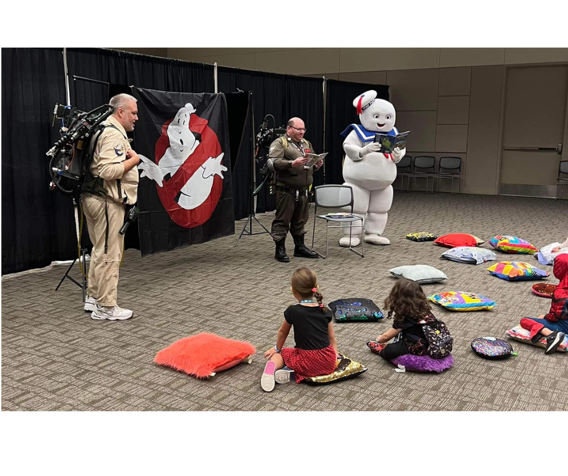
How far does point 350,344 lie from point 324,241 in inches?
136

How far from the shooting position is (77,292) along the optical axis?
470cm

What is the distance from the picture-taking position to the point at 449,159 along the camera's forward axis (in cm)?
1257

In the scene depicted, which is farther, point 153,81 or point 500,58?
point 500,58

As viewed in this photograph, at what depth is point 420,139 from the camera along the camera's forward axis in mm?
13086

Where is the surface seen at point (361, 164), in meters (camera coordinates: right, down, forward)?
(0.93, -0.88, 6.54)

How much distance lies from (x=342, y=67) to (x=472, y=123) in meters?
3.40

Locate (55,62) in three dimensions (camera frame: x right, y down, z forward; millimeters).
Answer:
(-2204, -1696, 5297)

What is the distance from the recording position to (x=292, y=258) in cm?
605

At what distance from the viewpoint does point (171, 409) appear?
106 inches

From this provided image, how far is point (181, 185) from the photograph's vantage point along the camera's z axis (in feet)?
17.5

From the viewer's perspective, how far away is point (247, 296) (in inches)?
181

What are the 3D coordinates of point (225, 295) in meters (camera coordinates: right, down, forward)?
(-0.49, 0.49, 4.63)

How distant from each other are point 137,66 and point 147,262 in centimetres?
231

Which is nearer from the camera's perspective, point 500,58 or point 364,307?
point 364,307

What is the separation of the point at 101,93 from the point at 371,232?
3537 millimetres

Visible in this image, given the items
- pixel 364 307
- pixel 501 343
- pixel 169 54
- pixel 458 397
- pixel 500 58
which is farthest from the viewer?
pixel 169 54

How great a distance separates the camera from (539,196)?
11914mm

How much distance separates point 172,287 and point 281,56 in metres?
10.5

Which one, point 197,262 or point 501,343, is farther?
point 197,262

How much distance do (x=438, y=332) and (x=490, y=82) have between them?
10267 mm

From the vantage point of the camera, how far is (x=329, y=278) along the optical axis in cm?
521

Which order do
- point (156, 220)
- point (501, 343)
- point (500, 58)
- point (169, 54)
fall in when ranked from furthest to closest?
point (169, 54) > point (500, 58) > point (156, 220) > point (501, 343)
